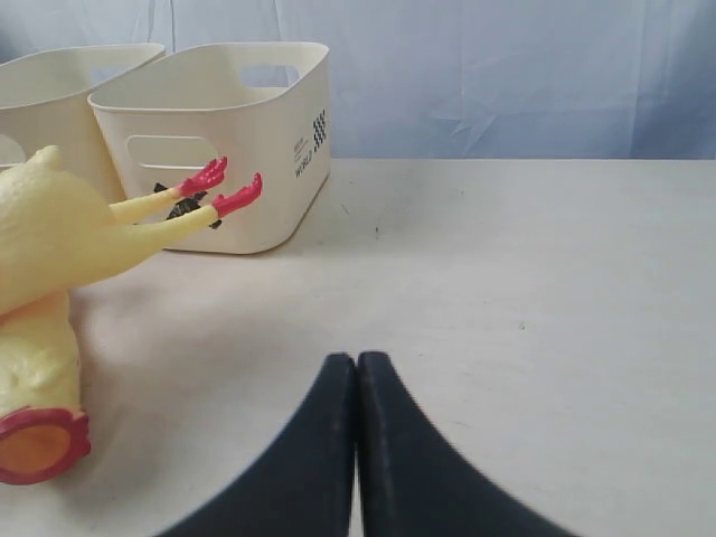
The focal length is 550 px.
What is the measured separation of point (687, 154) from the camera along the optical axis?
0.73 metres

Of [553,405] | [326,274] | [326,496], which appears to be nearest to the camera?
[326,496]

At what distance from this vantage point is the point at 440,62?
2.405ft

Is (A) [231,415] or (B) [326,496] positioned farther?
(A) [231,415]

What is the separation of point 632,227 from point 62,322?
47.5 centimetres

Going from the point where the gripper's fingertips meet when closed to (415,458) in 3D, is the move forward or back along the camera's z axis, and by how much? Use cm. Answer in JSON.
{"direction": "back", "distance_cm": 4.4}

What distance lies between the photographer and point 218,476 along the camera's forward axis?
32.0 cm

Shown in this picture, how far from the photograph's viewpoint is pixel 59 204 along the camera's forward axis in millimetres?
298

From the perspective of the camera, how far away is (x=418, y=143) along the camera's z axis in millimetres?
801

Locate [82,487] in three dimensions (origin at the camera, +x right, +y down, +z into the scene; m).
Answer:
(-0.157, 0.139, 0.319)

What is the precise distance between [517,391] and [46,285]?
0.943ft

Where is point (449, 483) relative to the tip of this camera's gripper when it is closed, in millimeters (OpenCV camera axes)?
(12, -2, -51)

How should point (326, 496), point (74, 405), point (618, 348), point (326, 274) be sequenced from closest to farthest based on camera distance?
point (326, 496)
point (74, 405)
point (618, 348)
point (326, 274)

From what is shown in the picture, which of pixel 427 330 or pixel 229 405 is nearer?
pixel 229 405

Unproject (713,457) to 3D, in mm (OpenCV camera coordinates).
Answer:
(199, 118, 309)

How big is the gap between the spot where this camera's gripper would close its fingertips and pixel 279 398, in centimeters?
26.0

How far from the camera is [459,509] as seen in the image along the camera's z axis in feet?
0.21

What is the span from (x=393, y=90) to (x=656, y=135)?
0.35 metres

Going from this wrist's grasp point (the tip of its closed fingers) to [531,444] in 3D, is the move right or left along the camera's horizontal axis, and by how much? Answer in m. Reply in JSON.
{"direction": "right", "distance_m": 0.103}

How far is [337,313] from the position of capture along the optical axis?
0.44 m

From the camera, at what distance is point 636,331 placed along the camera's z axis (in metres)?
0.40

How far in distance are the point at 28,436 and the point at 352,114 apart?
612 millimetres

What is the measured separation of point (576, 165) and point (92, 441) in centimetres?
55.7

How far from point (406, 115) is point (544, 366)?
49.0 cm

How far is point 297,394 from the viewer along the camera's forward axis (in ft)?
1.21

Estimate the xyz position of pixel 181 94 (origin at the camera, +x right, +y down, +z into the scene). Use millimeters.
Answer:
(-193, -167, 615)

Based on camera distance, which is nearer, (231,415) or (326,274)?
(231,415)
